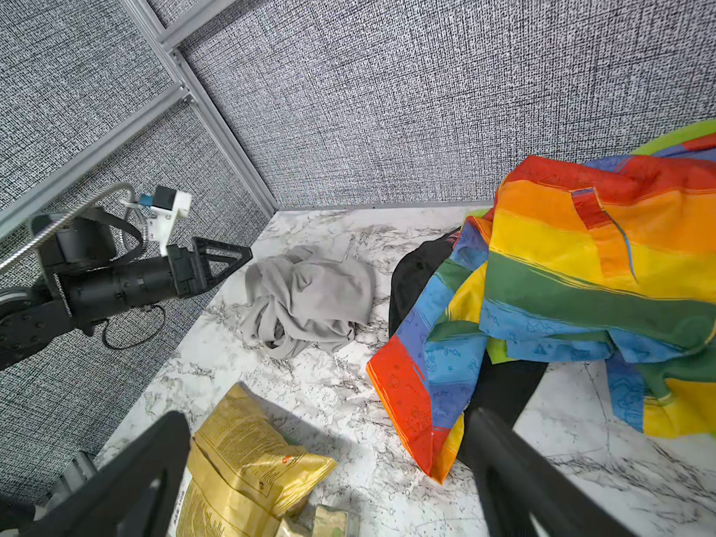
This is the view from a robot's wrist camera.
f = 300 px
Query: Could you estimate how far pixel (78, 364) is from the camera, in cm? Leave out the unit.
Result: 59.4
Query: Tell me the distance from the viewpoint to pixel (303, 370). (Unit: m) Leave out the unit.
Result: 0.523
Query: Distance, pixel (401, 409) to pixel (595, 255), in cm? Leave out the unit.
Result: 27.7
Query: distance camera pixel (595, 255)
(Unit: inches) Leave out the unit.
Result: 13.5
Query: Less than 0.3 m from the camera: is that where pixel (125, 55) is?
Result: no
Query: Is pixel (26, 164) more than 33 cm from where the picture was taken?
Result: yes
